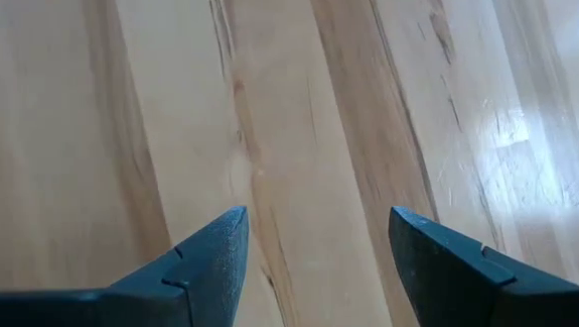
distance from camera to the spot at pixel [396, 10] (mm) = 178
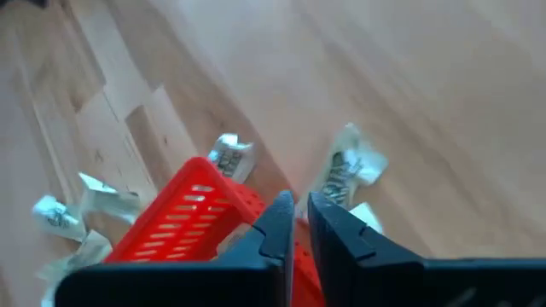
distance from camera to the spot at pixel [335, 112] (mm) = 159
